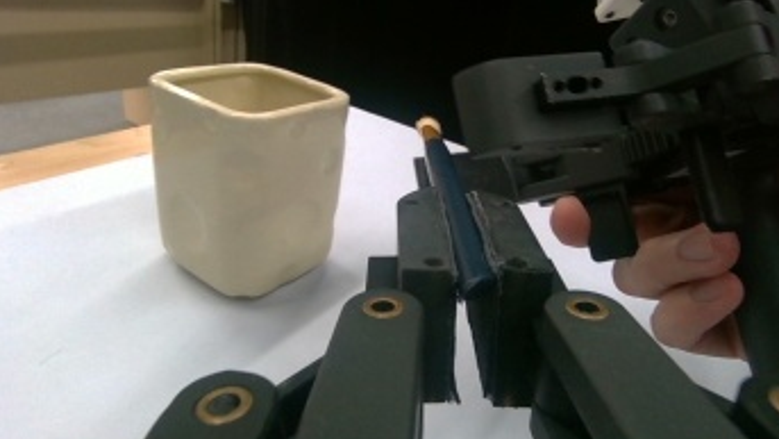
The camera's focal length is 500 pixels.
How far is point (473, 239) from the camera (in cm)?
9.4
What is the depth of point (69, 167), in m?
0.414
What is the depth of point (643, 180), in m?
0.176
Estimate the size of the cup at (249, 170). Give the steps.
Physical span ≈ 13.7 cm
Endpoints: (249, 64), (249, 296)
Span in pixels = 296 - 64 = 232 px
